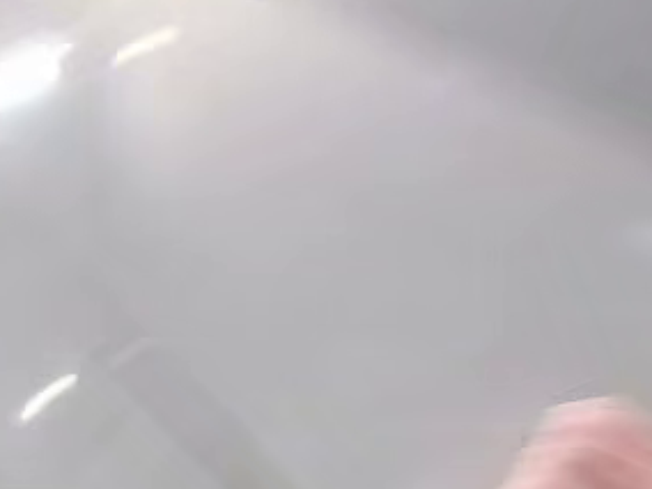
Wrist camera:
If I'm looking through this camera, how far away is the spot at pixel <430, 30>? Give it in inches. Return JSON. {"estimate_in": 32.7}
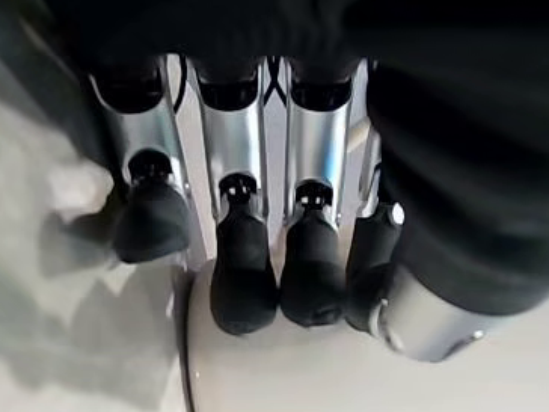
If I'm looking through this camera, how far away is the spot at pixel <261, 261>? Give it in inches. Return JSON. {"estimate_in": 5.5}
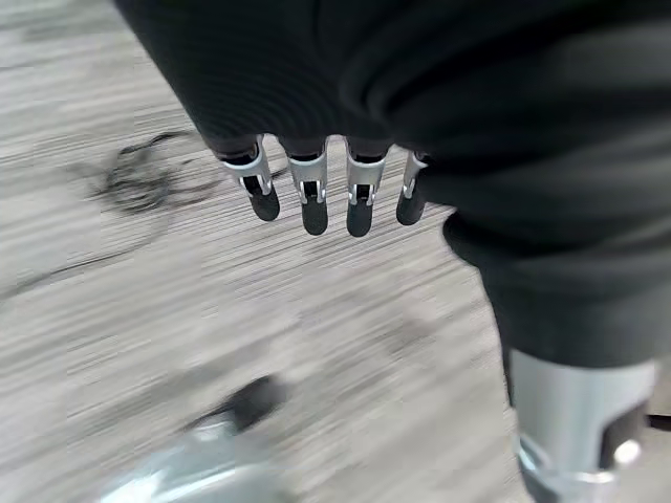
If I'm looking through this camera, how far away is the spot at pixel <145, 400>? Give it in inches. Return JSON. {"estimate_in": 20.7}
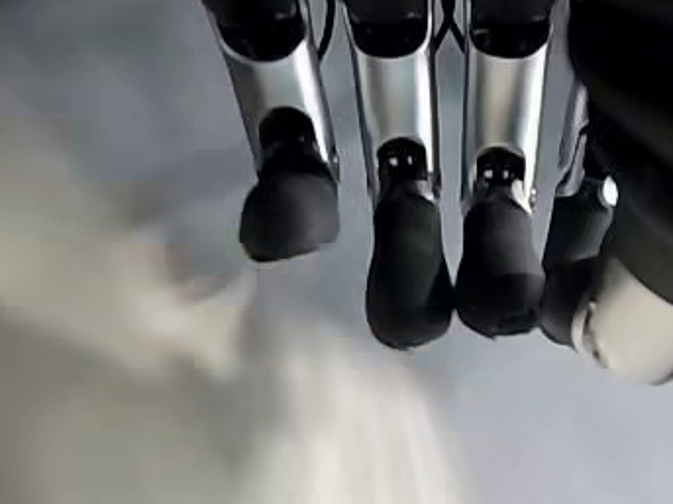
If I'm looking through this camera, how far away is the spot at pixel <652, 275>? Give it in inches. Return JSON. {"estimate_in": 3.3}
